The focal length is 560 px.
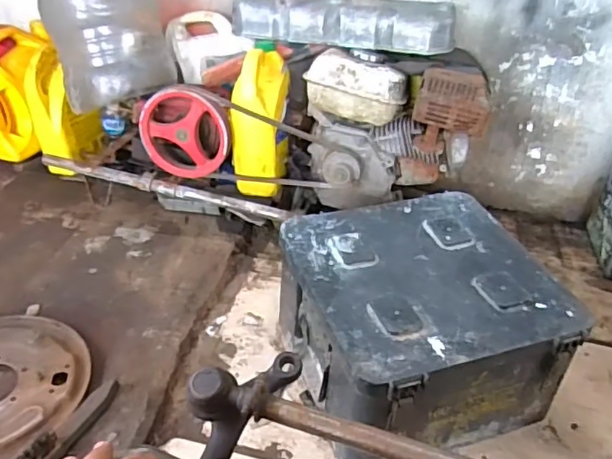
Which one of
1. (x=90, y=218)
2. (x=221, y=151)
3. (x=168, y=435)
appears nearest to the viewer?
(x=168, y=435)

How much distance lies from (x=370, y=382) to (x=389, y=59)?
0.668 m

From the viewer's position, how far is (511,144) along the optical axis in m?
1.265

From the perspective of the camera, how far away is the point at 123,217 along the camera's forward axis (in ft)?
4.069

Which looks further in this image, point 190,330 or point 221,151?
point 221,151

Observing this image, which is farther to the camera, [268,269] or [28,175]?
[28,175]

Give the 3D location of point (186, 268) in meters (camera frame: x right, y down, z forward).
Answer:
(-0.239, 0.078, 1.115)

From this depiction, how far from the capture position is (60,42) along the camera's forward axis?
3.603 ft

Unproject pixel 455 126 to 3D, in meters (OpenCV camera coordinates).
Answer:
(0.265, -0.183, 0.989)

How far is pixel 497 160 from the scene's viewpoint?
130.1 cm

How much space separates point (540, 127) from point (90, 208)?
1.019 metres

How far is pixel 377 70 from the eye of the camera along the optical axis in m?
1.018

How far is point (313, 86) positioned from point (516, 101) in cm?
46.4

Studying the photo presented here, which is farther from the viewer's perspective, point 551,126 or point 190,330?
point 551,126

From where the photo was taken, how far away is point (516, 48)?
1.135 m

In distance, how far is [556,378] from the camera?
82.7 centimetres

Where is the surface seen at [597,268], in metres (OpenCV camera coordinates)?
(0.628, 0.084, 1.198)

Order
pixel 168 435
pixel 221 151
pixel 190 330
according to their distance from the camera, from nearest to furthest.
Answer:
pixel 168 435
pixel 190 330
pixel 221 151

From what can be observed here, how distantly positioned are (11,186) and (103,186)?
0.263 m

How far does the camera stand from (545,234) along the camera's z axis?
128.5 centimetres

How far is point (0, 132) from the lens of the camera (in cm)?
131.8

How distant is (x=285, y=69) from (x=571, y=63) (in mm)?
575
